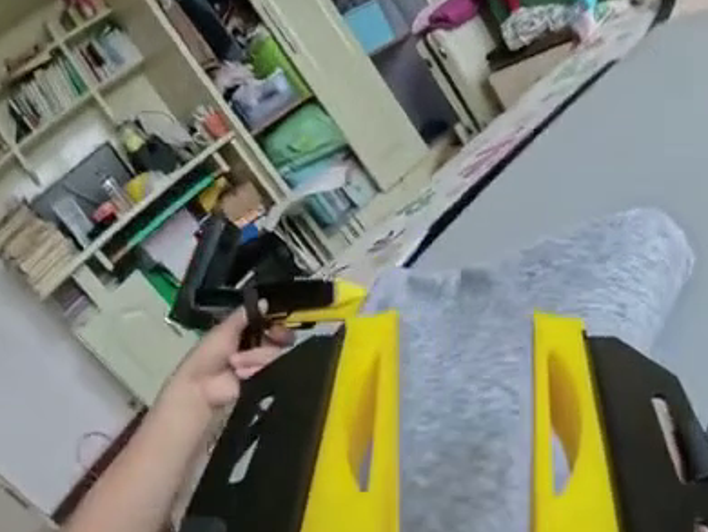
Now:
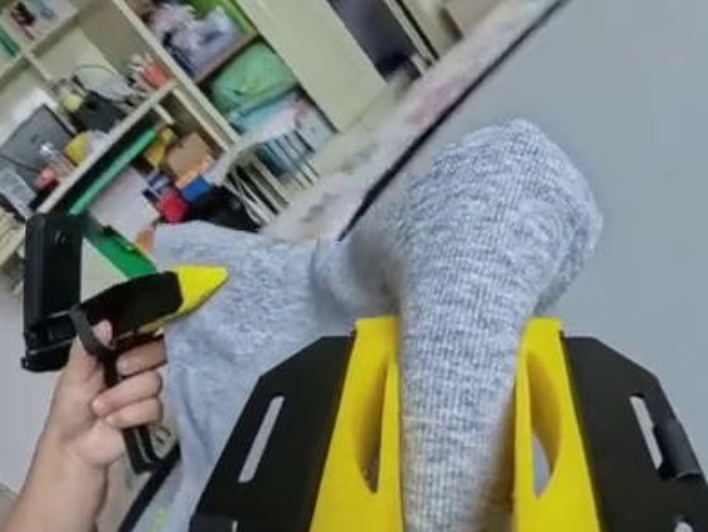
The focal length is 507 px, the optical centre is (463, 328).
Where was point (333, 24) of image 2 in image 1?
[381, 91]
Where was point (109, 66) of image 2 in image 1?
[170, 113]
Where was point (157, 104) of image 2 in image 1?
[215, 152]
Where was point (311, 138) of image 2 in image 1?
[356, 196]
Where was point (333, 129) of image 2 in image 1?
[377, 189]
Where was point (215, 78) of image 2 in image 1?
[270, 134]
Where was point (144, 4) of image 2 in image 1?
[209, 58]
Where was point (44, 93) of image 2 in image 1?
[107, 132]
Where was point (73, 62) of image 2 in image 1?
[136, 106]
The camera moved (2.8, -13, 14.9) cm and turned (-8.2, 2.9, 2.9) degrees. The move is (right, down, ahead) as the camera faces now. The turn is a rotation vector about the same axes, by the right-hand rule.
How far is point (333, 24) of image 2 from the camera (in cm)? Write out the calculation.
In image 1: (381, 91)
Lens distortion: too large to triangulate
Depth by eye ≈ 365.2 cm
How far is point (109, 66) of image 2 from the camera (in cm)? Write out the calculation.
In image 1: (170, 113)
Lens distortion: too large to triangulate
Depth by eye ≈ 324.3 cm
